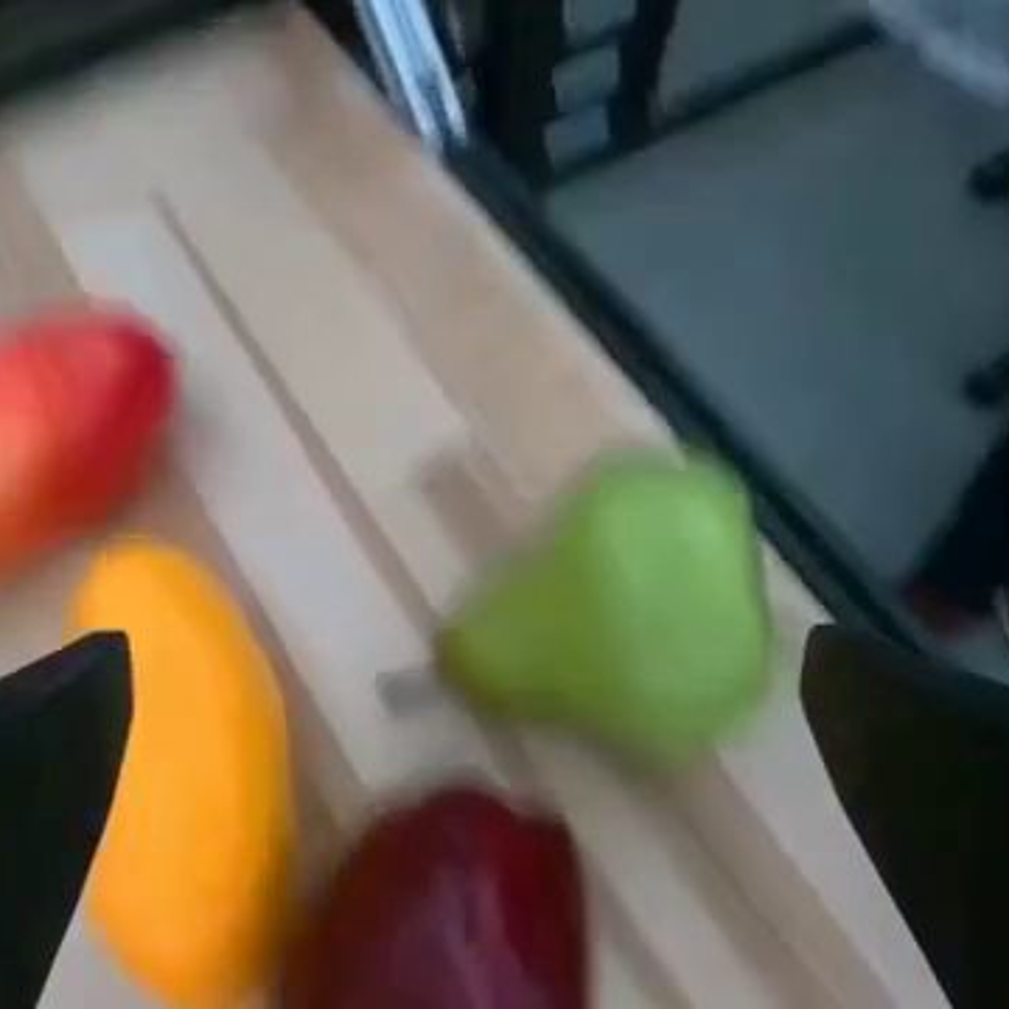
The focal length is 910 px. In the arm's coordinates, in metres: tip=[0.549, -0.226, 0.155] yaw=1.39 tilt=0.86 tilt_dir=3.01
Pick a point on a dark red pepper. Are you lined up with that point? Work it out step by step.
Dark red pepper: at (433, 903)
Where the gripper would land if lowered straight down: (456, 828)
Error right in the picture ≈ -0.005 m
Error up in the picture ≈ -0.016 m
Picture right, in the arm's axes = (cos(yaw), sin(yaw)) = (cos(1.39), sin(1.39)) = (0.180, 0.984)
Picture up, in the arm's axes = (-sin(yaw), cos(yaw)) = (-0.984, 0.180)
Move = error right · picture right + error up · picture up = -0.005 · (0.180, 0.984) + (-0.016) · (-0.984, 0.180) = (0.015, -0.008) m
Target = tip + move = (0.549, -0.226) + (0.015, -0.008) = (0.564, -0.234) m
Distance to move = √(0.015² + (-0.008)²) = 0.017 m
Lined up (within 0.02 m)? 0.017 < 0.02, so yes
